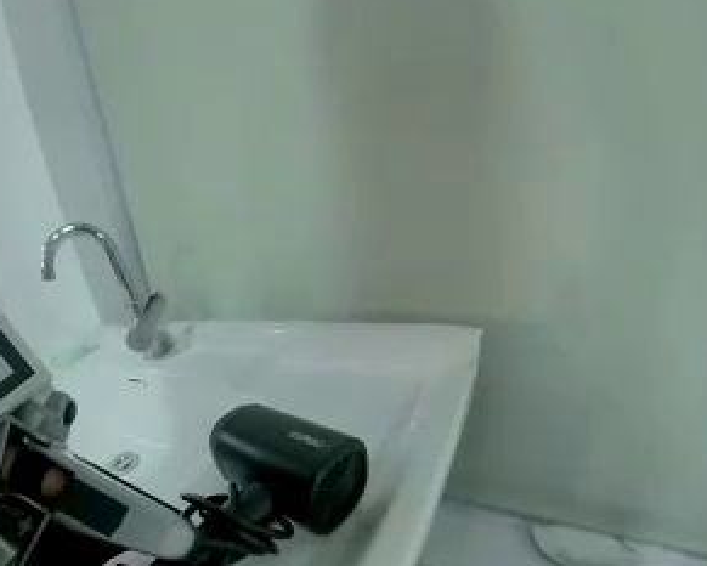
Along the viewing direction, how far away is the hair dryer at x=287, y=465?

approx. 20.9 cm

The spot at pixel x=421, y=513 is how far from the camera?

approx. 21.8 cm

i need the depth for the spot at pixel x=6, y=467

approx. 11.5 cm

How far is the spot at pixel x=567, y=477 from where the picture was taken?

approx. 54.5 cm

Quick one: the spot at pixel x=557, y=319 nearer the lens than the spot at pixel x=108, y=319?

yes

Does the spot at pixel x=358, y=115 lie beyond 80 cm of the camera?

no

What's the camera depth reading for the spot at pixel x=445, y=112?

approx. 50.3 cm

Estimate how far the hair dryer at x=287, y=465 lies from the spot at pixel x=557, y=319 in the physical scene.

approx. 44.5 cm

